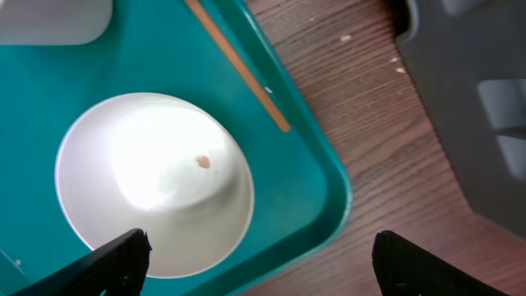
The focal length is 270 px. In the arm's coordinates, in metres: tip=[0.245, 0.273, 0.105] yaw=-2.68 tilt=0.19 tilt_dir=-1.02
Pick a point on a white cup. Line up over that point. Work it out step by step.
White cup: at (39, 21)
Spot straight below the gripper: (263, 159)
Gap right in the picture: about -0.105 m
Gap up in the picture: about 0.083 m
Picture right, in the arm's axes = (cos(yaw), sin(yaw)) = (cos(-2.68), sin(-2.68)) = (-0.895, -0.445)
Picture up, in the arm's axes = (-sin(yaw), cos(yaw)) = (0.445, -0.895)
Move = gap right * picture right + gap up * picture up = -0.105 * (-0.895, -0.445) + 0.083 * (0.445, -0.895) = (0.131, -0.028) m
New position = tip + move = (0.245, 0.273) + (0.131, -0.028) = (0.376, 0.245) m
Distance to move = sqrt(0.131^2 + (-0.028)^2) = 0.134 m
Lined up to begin with (within 0.02 m)? 0.134 >= 0.02, so no
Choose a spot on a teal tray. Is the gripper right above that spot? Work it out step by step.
Teal tray: at (156, 54)
Spot straight below the gripper: (263, 159)
Gap right in the picture: about -0.076 m
Gap up in the picture: about 0.075 m
Picture right, in the arm's axes = (cos(yaw), sin(yaw)) = (cos(-2.68), sin(-2.68)) = (-0.895, -0.445)
Picture up, in the arm's axes = (-sin(yaw), cos(yaw)) = (0.445, -0.895)
Move = gap right * picture right + gap up * picture up = -0.076 * (-0.895, -0.445) + 0.075 * (0.445, -0.895) = (0.101, -0.033) m
New position = tip + move = (0.245, 0.273) + (0.101, -0.033) = (0.346, 0.240) m
Distance to move = sqrt(0.101^2 + (-0.033)^2) = 0.106 m
Lined up (within 0.02 m)? 0.106 >= 0.02, so no
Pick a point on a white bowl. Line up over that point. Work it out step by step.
White bowl: at (152, 171)
Spot straight below the gripper: (263, 159)
Gap right in the picture: about -0.085 m
Gap up in the picture: about -0.009 m
Picture right, in the arm's axes = (cos(yaw), sin(yaw)) = (cos(-2.68), sin(-2.68)) = (-0.895, -0.445)
Picture up, in the arm's axes = (-sin(yaw), cos(yaw)) = (0.445, -0.895)
Move = gap right * picture right + gap up * picture up = -0.085 * (-0.895, -0.445) + (-0.009) * (0.445, -0.895) = (0.072, 0.046) m
New position = tip + move = (0.245, 0.273) + (0.072, 0.046) = (0.317, 0.319) m
Distance to move = sqrt(0.072^2 + 0.046^2) = 0.085 m
Lined up to begin with (within 0.02 m)? 0.085 >= 0.02, so no
